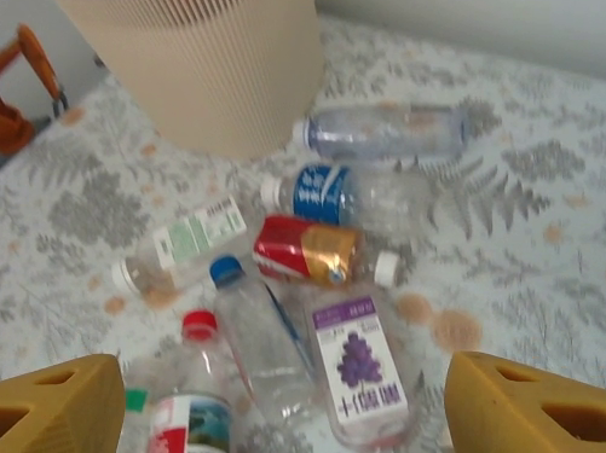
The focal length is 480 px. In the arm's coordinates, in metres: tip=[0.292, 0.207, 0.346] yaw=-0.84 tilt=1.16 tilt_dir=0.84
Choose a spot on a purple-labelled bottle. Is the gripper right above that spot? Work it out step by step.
Purple-labelled bottle: pixel (359, 367)
Spot straight below the gripper: below the picture
Error right in the picture ≈ -0.006 m
Error up in the picture ≈ 0.101 m
Picture right, in the arm's axes = (cos(yaw), sin(yaw)) = (cos(-0.84), sin(-0.84)) = (0.667, -0.745)
Picture up, in the arm's axes = (-sin(yaw), cos(yaw)) = (0.745, 0.667)
Move = error right · picture right + error up · picture up = -0.006 · (0.667, -0.745) + 0.101 · (0.745, 0.667) = (0.071, 0.072) m
New position = tip + move = (0.292, 0.207) + (0.071, 0.072) = (0.363, 0.279) m
Length of the move = √(0.071² + 0.072²) = 0.101 m
Lined up (within 0.02 m)? 0.101 ≥ 0.02, so no
